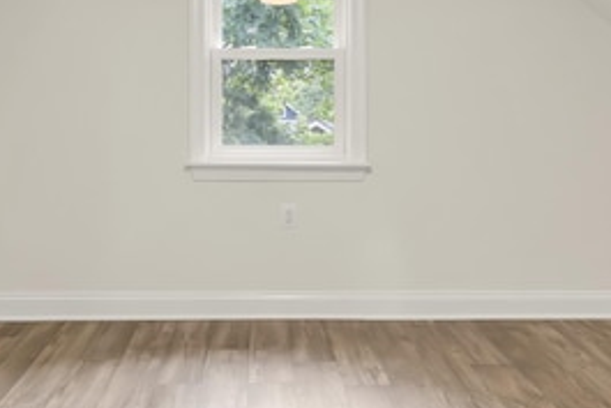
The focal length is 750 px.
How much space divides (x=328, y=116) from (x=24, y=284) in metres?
1.95

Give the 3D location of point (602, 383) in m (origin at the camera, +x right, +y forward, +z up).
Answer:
(1.25, 3.33, -0.75)

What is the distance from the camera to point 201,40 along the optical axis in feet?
13.4

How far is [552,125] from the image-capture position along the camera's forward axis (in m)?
4.19

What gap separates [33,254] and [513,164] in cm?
269

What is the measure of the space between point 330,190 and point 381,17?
1.00 m

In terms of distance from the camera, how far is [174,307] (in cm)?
420

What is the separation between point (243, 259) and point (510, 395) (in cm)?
163

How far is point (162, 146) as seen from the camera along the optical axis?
4127mm

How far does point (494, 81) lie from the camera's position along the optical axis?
164 inches

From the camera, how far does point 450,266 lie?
4.25 metres

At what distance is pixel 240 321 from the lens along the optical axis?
13.7ft

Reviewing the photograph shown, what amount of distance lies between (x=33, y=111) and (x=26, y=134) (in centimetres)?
13

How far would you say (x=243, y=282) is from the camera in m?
4.23

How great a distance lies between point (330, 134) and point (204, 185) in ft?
2.58

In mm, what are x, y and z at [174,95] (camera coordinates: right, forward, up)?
(-734, 4110, 607)

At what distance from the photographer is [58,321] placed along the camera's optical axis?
412 centimetres

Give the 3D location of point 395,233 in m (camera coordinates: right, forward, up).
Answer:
(0.49, 4.23, -0.16)
